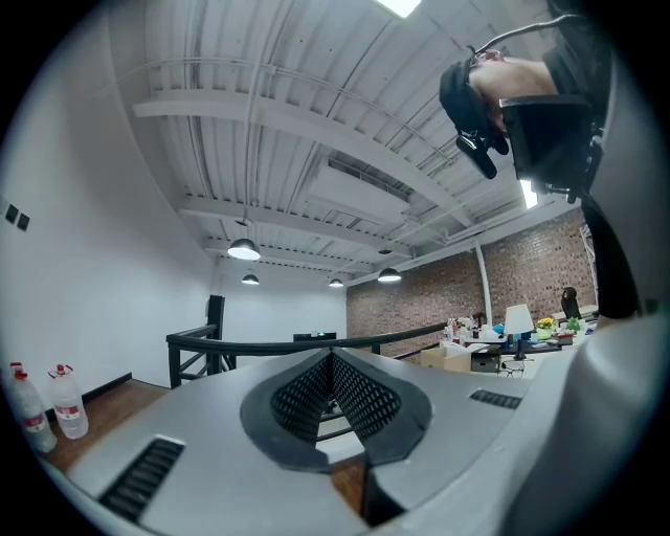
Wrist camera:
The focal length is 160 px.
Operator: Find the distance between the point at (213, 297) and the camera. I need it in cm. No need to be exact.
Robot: 153 cm.
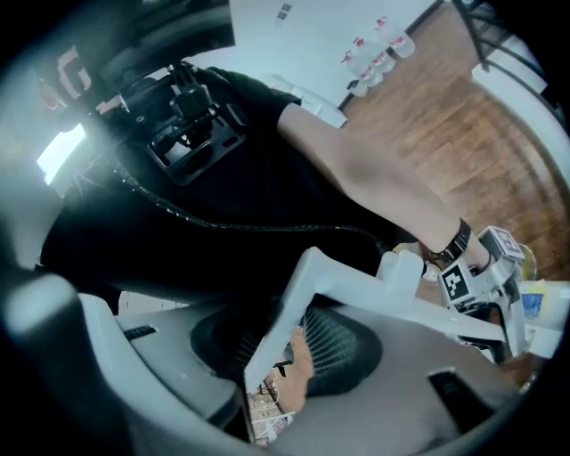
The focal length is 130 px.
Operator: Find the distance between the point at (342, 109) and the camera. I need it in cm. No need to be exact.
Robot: 160 cm.
